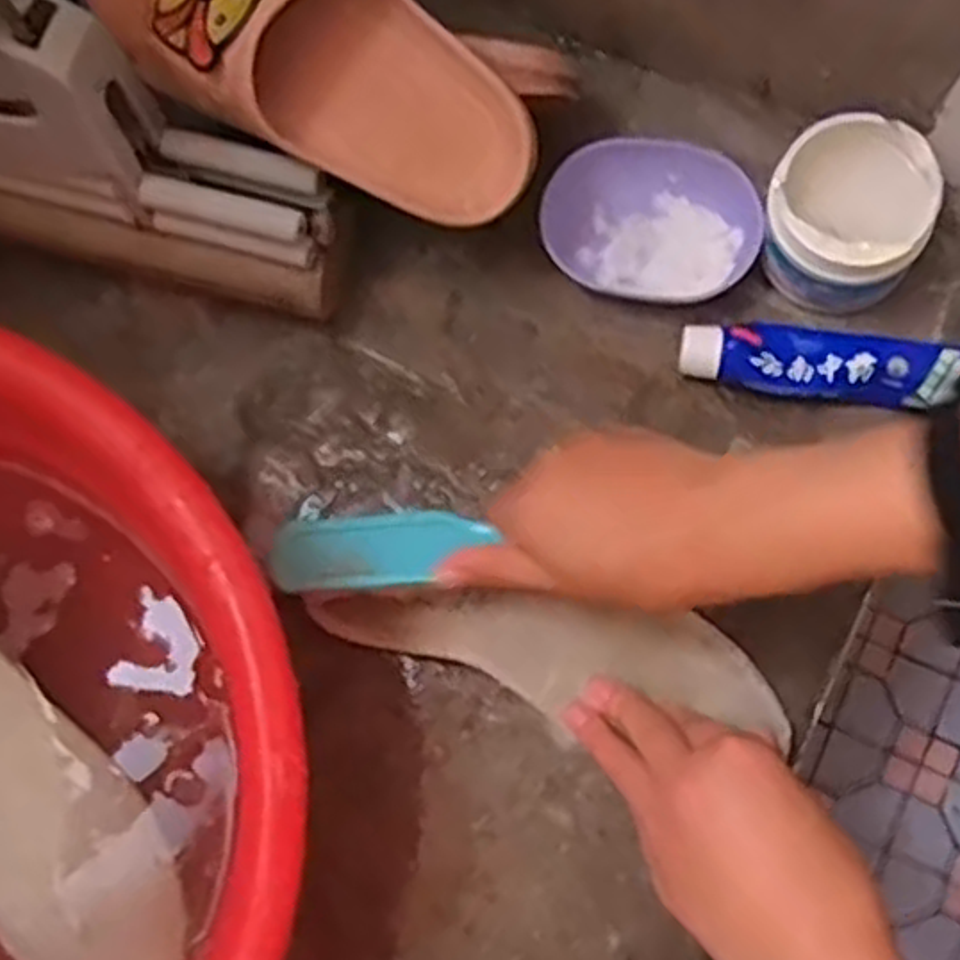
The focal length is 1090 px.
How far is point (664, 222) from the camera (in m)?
0.54
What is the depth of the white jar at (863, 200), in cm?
52.2
